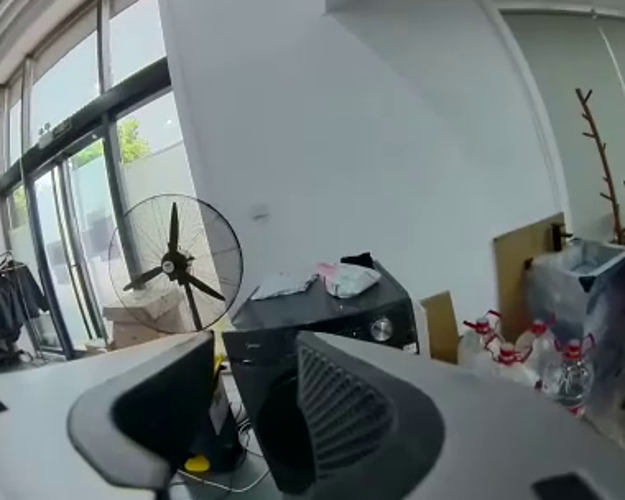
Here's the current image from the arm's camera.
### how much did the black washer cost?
can't tell from the photo

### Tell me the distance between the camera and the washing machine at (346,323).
0.76 metres.

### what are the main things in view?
fan, washing machine, packets, bottles, boxes, hanging clothes

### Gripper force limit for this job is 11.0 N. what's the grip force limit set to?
The grip force limit is 11.0 N.

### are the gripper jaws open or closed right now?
open

